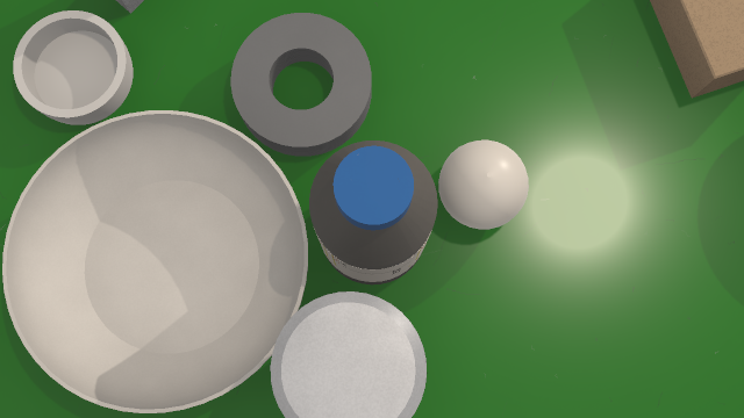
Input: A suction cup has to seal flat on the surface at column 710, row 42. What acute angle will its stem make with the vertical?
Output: About 0°
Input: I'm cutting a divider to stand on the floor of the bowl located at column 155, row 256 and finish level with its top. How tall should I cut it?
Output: About 33 millimeters
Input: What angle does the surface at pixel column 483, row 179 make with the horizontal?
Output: About 9°
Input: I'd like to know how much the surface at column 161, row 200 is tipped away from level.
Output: About 0°
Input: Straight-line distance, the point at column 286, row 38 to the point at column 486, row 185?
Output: About 126 millimeters
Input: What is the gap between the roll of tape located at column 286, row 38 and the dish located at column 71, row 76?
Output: About 53 millimeters
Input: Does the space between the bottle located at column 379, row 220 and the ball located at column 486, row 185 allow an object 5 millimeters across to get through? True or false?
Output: True
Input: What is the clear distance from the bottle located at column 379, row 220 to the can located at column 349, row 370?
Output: About 15 millimeters
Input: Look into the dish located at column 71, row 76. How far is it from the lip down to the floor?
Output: About 15 millimeters
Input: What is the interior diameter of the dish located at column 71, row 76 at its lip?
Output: About 48 millimeters
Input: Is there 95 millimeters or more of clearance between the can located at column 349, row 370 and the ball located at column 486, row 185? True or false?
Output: False
